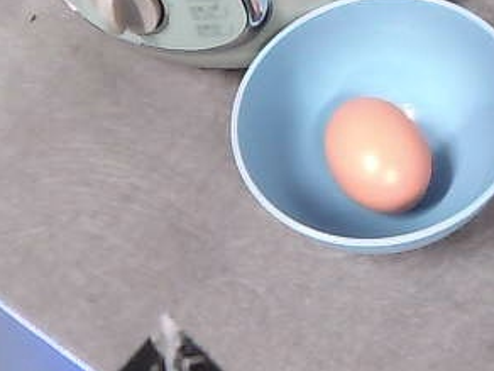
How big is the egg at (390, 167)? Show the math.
True size ≈ 5.4 cm
Edge pixels: (334, 112), (421, 198)
Apparent size = √((421 - 334)² + (198 - 112)²) = 122 px
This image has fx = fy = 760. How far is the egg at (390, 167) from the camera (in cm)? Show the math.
Distance = focal length · true size / apparent size = 760 · 5.4 / 122 = 33.6 cm
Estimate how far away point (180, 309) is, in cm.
37.2
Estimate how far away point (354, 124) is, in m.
0.338
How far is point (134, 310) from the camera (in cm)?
37.9
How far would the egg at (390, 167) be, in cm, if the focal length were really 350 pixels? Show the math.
Distance = focal length · true size / apparent size = 350 · 5.4 / 122 = 15.5 cm
